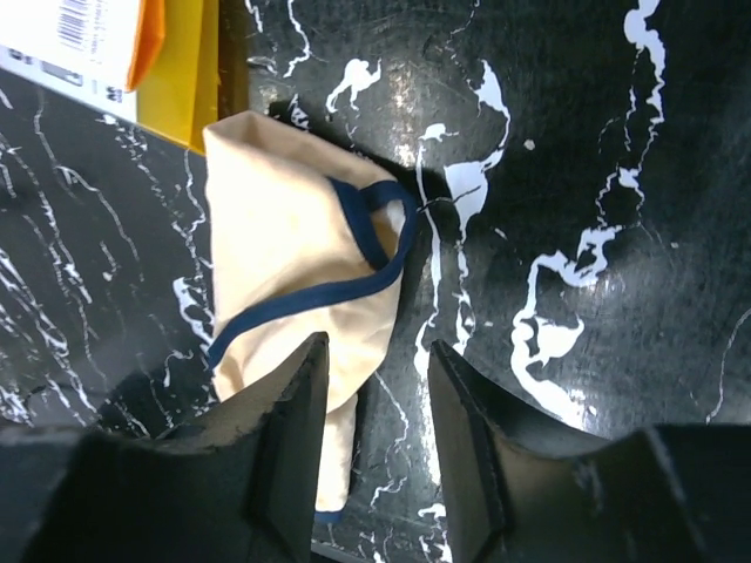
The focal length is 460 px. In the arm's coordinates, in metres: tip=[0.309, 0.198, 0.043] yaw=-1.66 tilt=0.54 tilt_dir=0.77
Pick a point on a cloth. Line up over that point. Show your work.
Cloth: at (313, 223)
Spot straight below the gripper: (405, 305)
Offset right in the picture ≈ -0.024 m
Offset up in the picture ≈ 0.036 m
Picture right, in the arm's axes = (cos(yaw), sin(yaw)) = (cos(-1.66), sin(-1.66)) = (-0.089, -0.996)
Picture up, in the arm's axes = (-sin(yaw), cos(yaw)) = (0.996, -0.089)
Move = offset right * picture right + offset up * picture up = -0.024 * (-0.089, -0.996) + 0.036 * (0.996, -0.089) = (0.038, 0.021) m
Target = tip + move = (0.309, 0.198) + (0.038, 0.021) = (0.347, 0.219) m
Length of the move = sqrt(0.038^2 + 0.021^2) = 0.043 m
Lined up already (within 0.02 m)? 0.043 >= 0.02, so no
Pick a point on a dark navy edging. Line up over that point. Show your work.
Dark navy edging: at (358, 202)
Spot straight below the gripper: (405, 305)
Offset right in the picture ≈ -0.012 m
Offset up in the picture ≈ 0.043 m
Picture right, in the arm's axes = (cos(yaw), sin(yaw)) = (cos(-1.66), sin(-1.66)) = (-0.089, -0.996)
Picture up, in the arm's axes = (-sin(yaw), cos(yaw)) = (0.996, -0.089)
Move = offset right * picture right + offset up * picture up = -0.012 * (-0.089, -0.996) + 0.043 * (0.996, -0.089) = (0.044, 0.008) m
Target = tip + move = (0.309, 0.198) + (0.044, 0.008) = (0.353, 0.206) m
Length of the move = sqrt(0.044^2 + 0.008^2) = 0.045 m
Lined up already (within 0.02 m)? 0.045 >= 0.02, so no
